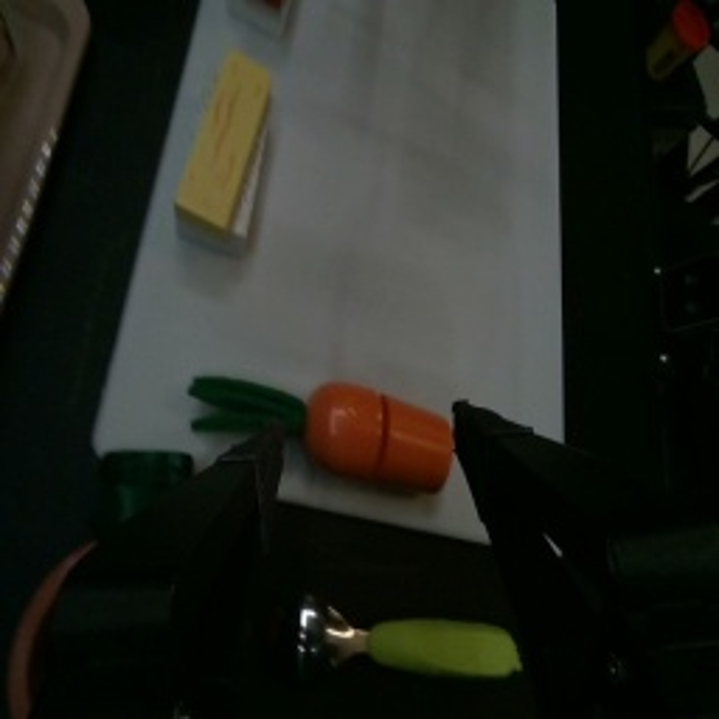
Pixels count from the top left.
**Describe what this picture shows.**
A dark gripper reaches toward a toy carrot on a white cutting board, with a yellow-topped block farther up the board and a green-handled utensil on the dark surface in front.

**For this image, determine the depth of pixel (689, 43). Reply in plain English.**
64.5 centimetres.

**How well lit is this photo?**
The photo is dimly lit, with much of the surroundings in deep shadow.

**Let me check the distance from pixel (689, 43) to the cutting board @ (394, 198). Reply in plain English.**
Around 65.5 centimetres, point to point.

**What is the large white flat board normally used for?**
Cutting food on

